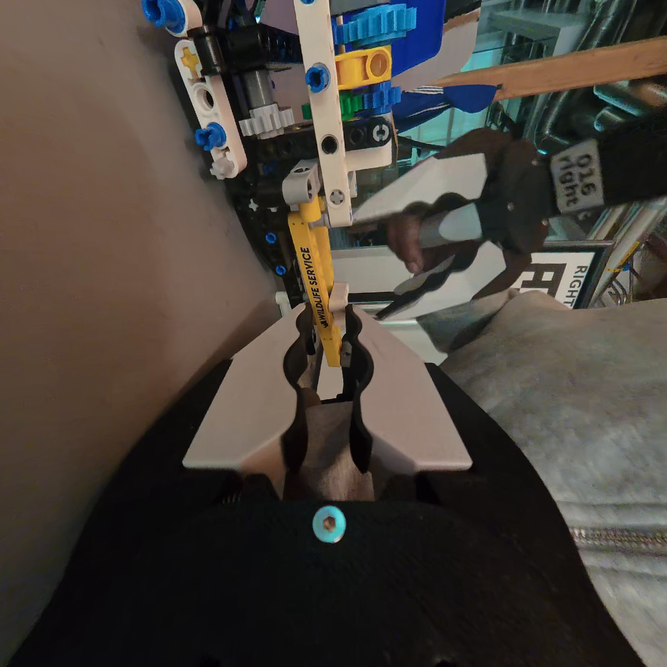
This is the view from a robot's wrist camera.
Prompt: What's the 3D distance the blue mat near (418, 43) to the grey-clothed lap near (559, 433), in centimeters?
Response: 30.5 centimeters

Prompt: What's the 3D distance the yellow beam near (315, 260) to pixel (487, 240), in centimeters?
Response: 12.8 centimeters

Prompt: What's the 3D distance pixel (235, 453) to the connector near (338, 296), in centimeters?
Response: 9.9 centimeters

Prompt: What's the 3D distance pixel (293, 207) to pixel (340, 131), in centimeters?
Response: 3.3 centimeters

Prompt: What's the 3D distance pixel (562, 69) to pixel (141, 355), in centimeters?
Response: 304.5 centimeters

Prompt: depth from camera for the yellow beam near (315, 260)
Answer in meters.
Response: 0.125 meters

